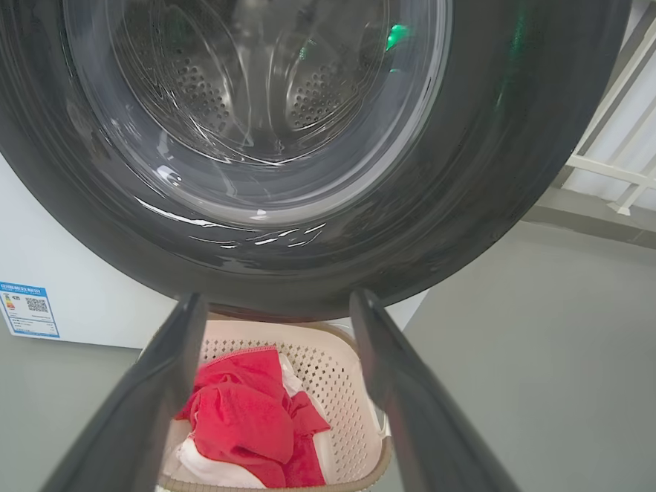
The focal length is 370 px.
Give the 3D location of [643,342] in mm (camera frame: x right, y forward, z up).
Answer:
(776, 969, -239)

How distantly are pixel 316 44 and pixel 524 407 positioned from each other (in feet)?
2.264

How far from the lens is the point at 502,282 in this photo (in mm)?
1004

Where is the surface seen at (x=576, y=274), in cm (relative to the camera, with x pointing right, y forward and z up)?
(72.9, 115.2, -8.4)

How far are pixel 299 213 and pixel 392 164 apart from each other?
0.108 metres

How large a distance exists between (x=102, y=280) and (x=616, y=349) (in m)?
1.088

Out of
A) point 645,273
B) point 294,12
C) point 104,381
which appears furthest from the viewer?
point 645,273

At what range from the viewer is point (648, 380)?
33.43 inches

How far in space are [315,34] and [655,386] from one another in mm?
1014

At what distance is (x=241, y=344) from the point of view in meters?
0.502

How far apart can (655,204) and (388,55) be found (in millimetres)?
1831

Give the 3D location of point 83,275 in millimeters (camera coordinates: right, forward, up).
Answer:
(-308, 419, -38)

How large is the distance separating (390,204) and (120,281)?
0.344 m

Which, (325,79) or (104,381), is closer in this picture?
(325,79)

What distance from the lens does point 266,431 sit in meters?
0.372

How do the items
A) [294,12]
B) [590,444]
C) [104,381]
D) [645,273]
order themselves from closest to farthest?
[294,12], [104,381], [590,444], [645,273]

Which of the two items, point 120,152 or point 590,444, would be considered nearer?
point 120,152

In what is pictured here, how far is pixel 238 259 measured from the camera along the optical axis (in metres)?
0.394

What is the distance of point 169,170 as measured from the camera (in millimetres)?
368

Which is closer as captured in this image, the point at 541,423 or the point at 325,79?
the point at 325,79

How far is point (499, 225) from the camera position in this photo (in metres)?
0.314

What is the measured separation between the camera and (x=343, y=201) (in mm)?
383

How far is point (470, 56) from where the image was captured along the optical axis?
30.4cm
